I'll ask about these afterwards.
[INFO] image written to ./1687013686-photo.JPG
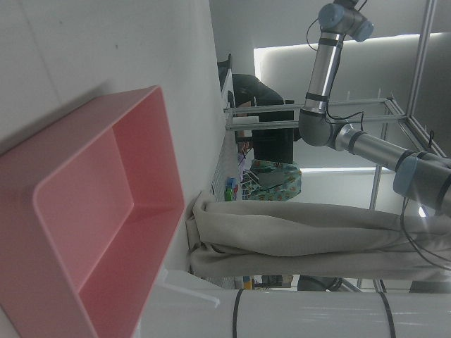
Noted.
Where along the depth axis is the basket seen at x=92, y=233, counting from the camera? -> 49.1 cm.
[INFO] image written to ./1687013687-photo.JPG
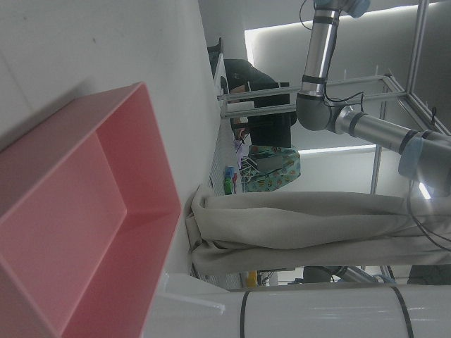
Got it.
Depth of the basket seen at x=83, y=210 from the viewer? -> 46.4 cm.
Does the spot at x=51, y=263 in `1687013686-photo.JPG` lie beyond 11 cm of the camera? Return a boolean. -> True
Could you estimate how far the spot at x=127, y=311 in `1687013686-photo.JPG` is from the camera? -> 41.5 cm.
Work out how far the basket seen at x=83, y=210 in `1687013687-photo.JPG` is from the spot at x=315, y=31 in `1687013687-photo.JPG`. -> 91.8 cm.
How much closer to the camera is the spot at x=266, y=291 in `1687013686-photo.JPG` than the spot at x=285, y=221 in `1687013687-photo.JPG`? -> 27.4 cm.
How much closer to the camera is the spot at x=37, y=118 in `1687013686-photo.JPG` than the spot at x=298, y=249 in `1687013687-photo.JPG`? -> 53.4 cm.
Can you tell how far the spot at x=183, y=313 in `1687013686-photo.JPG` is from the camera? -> 59.7 cm.
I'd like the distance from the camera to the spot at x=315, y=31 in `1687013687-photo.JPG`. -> 105.6 cm.
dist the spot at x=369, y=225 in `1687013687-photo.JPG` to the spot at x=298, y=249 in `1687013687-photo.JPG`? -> 20.8 cm.
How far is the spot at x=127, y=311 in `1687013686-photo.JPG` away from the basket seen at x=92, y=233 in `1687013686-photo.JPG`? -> 13.7 cm.
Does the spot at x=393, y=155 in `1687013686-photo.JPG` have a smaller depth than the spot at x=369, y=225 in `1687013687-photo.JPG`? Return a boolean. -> False
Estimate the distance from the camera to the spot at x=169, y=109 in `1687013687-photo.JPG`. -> 88.0 cm.
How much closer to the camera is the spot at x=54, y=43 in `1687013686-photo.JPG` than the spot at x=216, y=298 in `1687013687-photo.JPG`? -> 17.2 cm.
